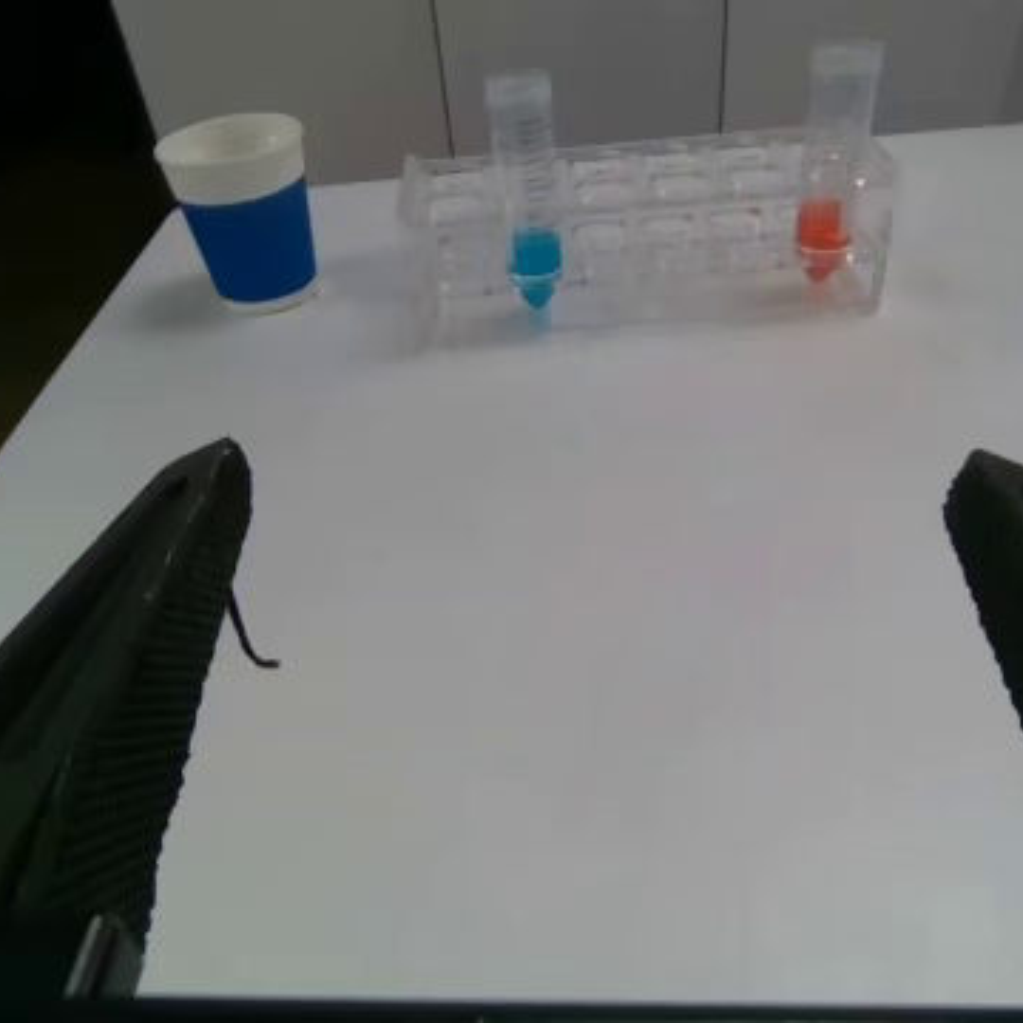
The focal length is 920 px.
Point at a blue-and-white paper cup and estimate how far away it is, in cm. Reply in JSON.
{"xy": [234, 171], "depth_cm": 46.7}
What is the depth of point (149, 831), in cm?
8.4
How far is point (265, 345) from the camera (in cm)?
49.4
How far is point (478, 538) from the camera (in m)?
0.364
